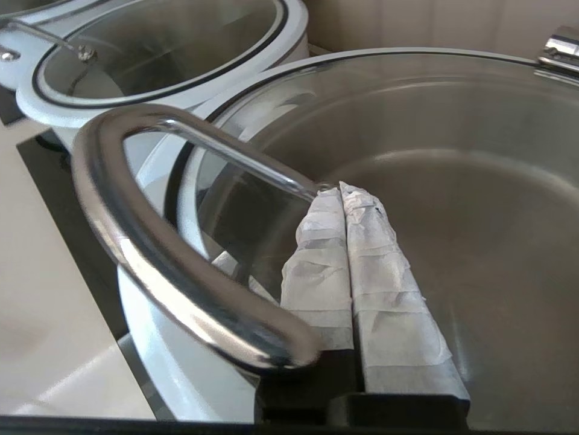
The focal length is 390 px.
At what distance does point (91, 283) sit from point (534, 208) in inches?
15.57

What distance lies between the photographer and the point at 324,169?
0.32m

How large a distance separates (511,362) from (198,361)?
7.74 inches

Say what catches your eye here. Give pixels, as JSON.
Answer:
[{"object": "glass lid", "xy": [467, 180]}]

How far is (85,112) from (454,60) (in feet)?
1.09

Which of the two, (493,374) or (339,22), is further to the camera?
(339,22)

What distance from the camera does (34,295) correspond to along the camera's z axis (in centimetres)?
37.9

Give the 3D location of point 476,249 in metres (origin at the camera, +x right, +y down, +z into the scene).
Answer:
(0.137, 0.024, 0.274)

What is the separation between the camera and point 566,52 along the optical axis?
0.28 m

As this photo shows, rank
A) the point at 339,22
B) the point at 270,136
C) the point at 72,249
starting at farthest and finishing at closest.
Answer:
1. the point at 339,22
2. the point at 72,249
3. the point at 270,136

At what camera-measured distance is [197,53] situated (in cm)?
54.0

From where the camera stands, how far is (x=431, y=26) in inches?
16.28

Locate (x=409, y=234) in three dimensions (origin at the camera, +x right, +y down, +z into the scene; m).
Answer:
(0.094, 0.013, 0.297)

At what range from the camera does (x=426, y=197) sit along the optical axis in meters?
0.31

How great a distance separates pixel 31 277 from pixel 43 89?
202 mm

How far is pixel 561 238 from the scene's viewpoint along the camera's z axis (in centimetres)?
26.0

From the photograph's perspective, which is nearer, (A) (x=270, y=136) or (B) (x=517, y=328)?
(B) (x=517, y=328)

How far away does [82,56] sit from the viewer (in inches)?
16.43
